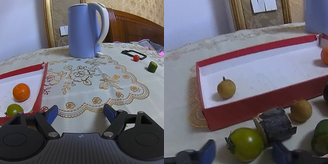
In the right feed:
Query: What's the actual width across the green tomato at (x=246, y=144)?
a. 0.011 m
b. 0.034 m
c. 0.020 m
d. 0.007 m
Result: b.
Query: Depth check: which is nearer the camera, the red tray at (x=249, y=106) or the green tomato at (x=246, y=144)?
a. the red tray
b. the green tomato
Result: b.
